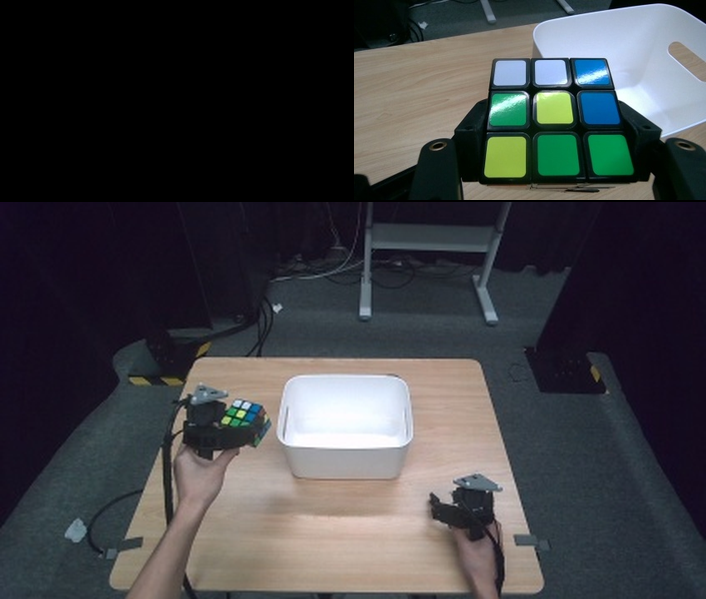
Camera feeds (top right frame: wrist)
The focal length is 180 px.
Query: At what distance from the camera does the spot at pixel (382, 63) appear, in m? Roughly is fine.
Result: 0.36 meters
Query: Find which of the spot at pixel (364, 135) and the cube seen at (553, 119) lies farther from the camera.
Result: the spot at pixel (364, 135)
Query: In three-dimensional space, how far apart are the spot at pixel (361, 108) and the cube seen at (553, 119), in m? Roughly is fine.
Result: 0.37 meters
